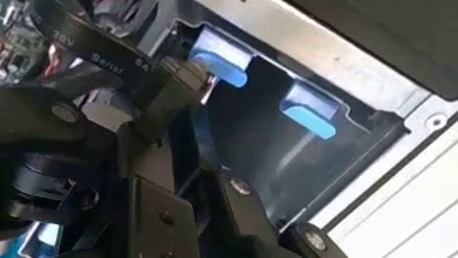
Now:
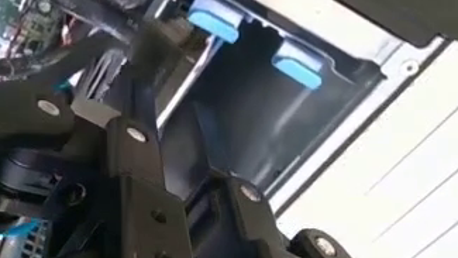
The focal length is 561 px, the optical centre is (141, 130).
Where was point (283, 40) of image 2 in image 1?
[294, 82]
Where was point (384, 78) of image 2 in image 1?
[407, 132]
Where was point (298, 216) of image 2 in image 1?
hidden
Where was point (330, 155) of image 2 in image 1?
[341, 211]
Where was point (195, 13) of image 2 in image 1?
[199, 54]
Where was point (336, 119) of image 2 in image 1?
[349, 171]
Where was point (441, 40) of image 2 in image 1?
out of view
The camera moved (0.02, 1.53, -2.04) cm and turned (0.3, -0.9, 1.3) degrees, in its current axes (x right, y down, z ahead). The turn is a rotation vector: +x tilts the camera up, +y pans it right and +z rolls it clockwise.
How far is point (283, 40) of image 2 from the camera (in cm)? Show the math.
Same point in image 1: (294, 82)
Lens distortion: small
Corrected for the turn = (294, 82) rotated by (-0.3, 0.9, -1.3) degrees = (302, 81)
Disparity in y = 81 − 40 = 41 px
Pixels from centre = 81 − 130 = -49 px
Depth = (focal length × move down − pixels from centre × move ahead) ÷ disparity = (561 × 1.53 − (-49) × (-2.04)) ÷ 41 = (858.33 − 99.96) ÷ 41 = 758.37 ÷ 41 = 18.5 cm
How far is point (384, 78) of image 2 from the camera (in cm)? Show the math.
Same point in image 1: (407, 132)
Lens distortion: small
Corrected for the turn = (407, 132) rotated by (-0.3, 0.9, -1.3) degrees = (418, 129)
Disparity in y = 129 − 78 = 51 px
Pixels from centre = 129 − 130 = -1 px
Depth = (focal length × move down − pixels from centre × move ahead) ÷ disparity = (561 × 1.53 − (-1) × (-2.04)) ÷ 51 = (858.33 − 2.04) ÷ 51 = 856.29 ÷ 51 = 16.8 cm
